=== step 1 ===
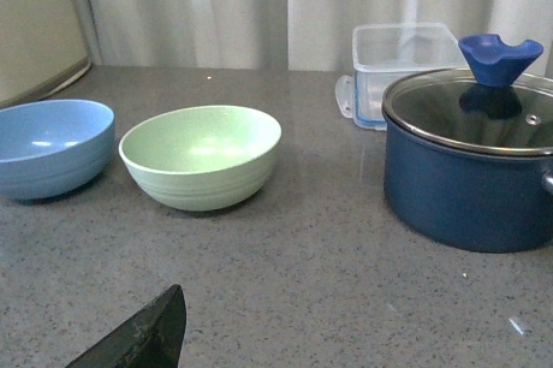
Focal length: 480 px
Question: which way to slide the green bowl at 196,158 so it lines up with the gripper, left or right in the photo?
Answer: Right

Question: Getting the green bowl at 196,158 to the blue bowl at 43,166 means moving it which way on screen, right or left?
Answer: Left

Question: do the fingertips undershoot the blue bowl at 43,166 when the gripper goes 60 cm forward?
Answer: No

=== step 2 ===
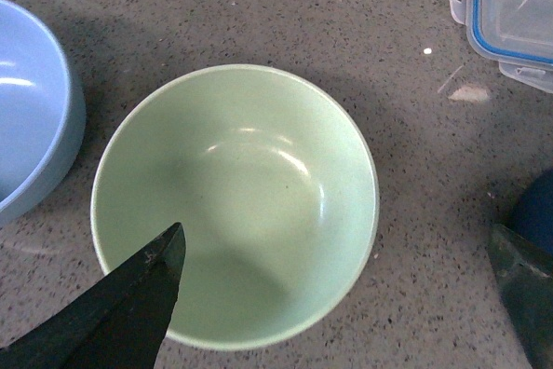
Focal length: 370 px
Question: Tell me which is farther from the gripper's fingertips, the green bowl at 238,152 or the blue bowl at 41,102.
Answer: The blue bowl

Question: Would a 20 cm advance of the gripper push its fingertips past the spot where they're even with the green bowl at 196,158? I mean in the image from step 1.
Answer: No

